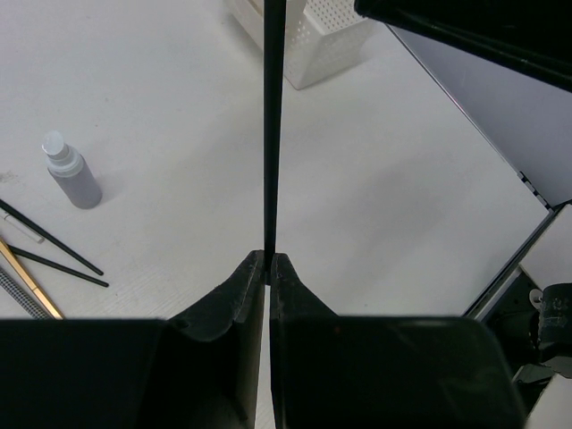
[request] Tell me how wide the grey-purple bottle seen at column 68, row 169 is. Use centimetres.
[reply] Close to 3.1 centimetres.
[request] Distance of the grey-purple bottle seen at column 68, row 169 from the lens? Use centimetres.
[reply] Roughly 30.0 centimetres.
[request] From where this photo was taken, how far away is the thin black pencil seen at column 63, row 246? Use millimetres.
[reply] That's 348 millimetres.
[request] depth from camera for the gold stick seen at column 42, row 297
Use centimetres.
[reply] Somewhere near 32.5 centimetres.
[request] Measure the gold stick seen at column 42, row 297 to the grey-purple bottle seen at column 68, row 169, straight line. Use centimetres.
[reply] Best guess: 12.6 centimetres.
